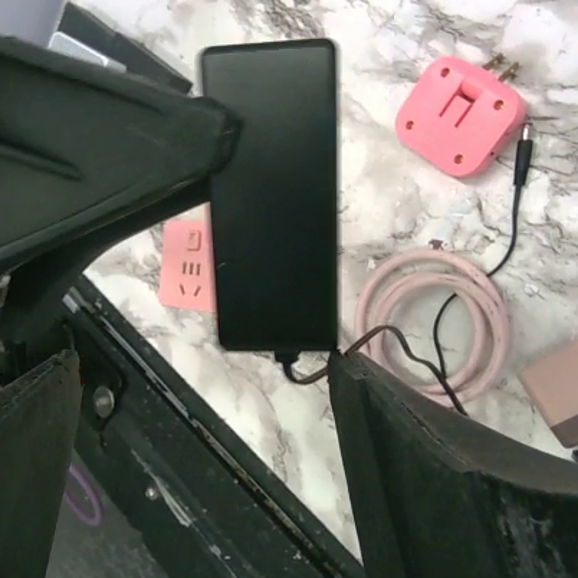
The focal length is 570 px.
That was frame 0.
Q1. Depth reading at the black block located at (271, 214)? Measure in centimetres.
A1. 12.4 cm

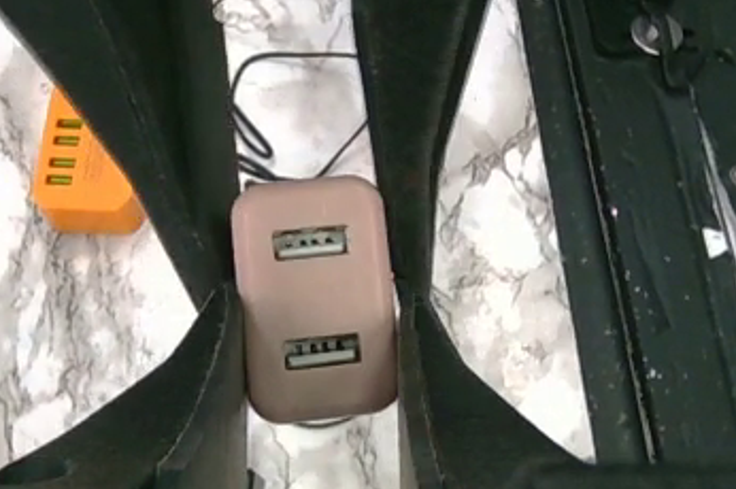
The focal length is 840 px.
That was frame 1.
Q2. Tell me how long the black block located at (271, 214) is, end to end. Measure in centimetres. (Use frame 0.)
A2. 7.1 cm

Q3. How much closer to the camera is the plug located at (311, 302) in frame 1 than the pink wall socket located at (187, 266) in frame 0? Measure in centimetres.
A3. 24.0 cm

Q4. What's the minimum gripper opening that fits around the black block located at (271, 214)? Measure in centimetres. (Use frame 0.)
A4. 2.7 cm

